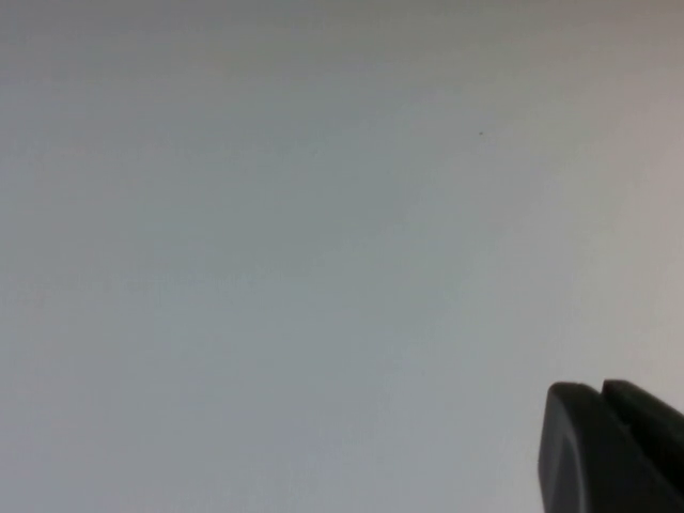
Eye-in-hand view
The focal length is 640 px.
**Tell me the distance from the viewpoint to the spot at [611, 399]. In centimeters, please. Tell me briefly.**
In camera coordinates, the spot at [611, 399] has a depth of 10 centimeters.

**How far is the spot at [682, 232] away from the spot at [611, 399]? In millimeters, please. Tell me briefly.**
A string stretched from the spot at [682, 232] to the spot at [611, 399] would measure 458 millimeters.

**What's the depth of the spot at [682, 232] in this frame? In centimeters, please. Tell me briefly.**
Looking through the camera, the spot at [682, 232] is about 50 centimeters away.

